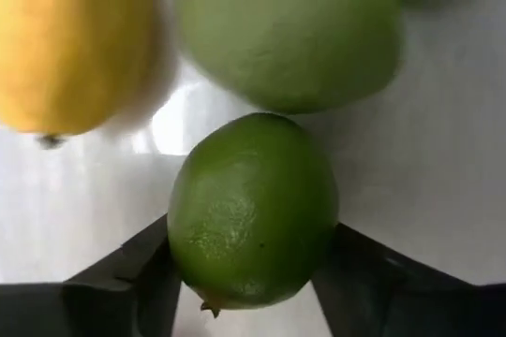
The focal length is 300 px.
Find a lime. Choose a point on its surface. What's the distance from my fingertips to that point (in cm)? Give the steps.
Where the fingertips would meet: at (244, 224), depth ≈ 11.0 cm
Lime: at (252, 211), depth ≈ 6.9 cm
Ahead = object depth - fingertip depth = 6.9 - 11.0 = -4.1 cm
Right of the fingertips ≈ -0.2 cm
Down from the fingertips ≈ -1.0 cm
Distance = sqrt(ahead^2 + right^2 + down^2) = sqrt((-4.1)^2 + (-0.2)^2 + (-1.0)^2) = 4.2 cm
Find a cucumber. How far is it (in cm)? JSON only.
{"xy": [288, 47], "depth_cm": 7.4}
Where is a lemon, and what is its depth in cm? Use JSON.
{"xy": [54, 58], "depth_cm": 7.3}
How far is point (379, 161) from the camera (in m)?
0.115
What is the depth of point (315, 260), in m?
0.076
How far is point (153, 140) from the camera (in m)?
0.123
